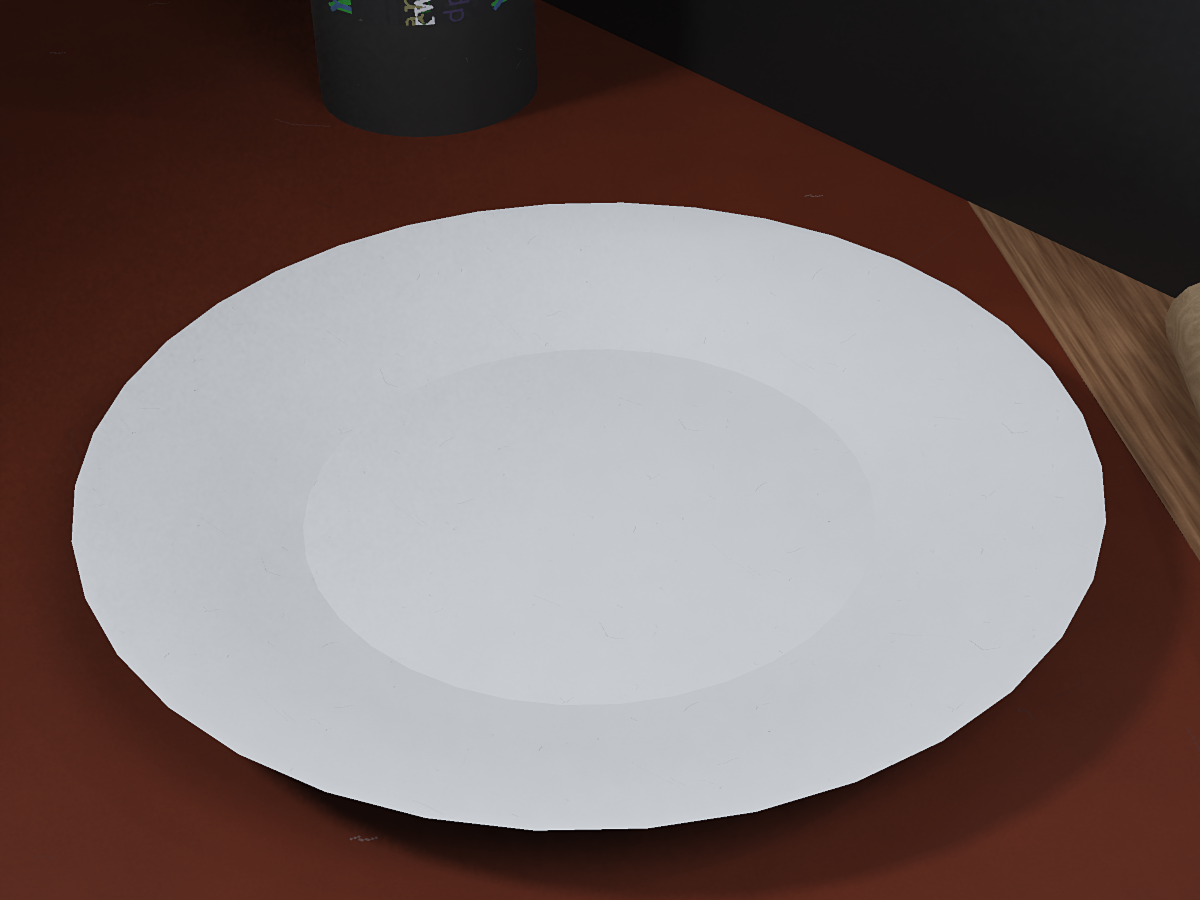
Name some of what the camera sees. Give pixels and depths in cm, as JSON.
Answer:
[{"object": "plate", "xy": [588, 516], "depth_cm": 46.5}]

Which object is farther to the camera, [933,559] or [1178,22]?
[1178,22]

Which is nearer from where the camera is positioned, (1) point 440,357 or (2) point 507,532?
(2) point 507,532

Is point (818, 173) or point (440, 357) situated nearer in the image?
point (440, 357)

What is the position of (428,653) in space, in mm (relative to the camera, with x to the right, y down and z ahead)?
(-38, 46, 427)

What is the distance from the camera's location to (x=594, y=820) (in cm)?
36.3

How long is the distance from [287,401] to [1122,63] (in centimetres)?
24.8

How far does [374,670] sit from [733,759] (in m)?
0.086

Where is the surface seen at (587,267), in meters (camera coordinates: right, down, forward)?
(-0.004, -0.052, 0.542)

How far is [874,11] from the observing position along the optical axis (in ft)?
1.951

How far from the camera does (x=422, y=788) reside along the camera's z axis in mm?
373

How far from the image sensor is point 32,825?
39.2 centimetres

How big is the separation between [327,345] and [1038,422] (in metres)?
0.189

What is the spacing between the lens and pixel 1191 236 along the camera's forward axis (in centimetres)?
53.5

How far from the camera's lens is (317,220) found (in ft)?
1.949

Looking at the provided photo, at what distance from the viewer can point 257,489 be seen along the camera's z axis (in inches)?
18.50

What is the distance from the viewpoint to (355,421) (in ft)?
1.635

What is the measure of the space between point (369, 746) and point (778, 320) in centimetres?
19.2
